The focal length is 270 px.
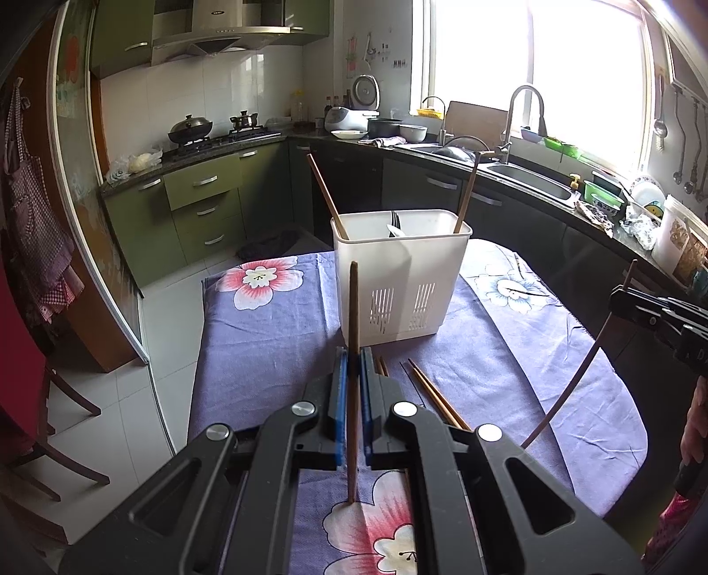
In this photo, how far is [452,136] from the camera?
48.93 inches

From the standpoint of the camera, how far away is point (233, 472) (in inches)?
2.40

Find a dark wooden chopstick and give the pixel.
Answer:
(353, 310)

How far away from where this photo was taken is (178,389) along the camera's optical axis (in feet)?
3.33

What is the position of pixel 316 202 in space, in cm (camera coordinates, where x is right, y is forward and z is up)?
(-23.0, 169.4, 56.5)

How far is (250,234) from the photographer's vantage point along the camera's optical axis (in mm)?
1845

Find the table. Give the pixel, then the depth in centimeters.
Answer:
(266, 332), 36.5 centimeters

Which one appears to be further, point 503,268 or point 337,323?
point 503,268

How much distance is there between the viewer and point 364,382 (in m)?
0.10

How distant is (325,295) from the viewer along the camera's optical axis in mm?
429

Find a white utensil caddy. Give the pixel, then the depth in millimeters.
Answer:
(398, 283), 286 millimeters

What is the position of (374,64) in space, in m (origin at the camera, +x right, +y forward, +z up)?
(0.160, 1.414, 1.572)

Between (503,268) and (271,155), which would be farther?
(271,155)

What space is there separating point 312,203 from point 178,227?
901 millimetres

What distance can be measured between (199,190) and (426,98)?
1463 millimetres

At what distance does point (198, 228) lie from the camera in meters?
1.55

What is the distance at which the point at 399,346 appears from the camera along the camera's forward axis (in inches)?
13.68

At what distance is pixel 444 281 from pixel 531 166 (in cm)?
123.6

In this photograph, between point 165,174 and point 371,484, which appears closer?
point 371,484

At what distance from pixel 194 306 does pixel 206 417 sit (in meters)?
1.42
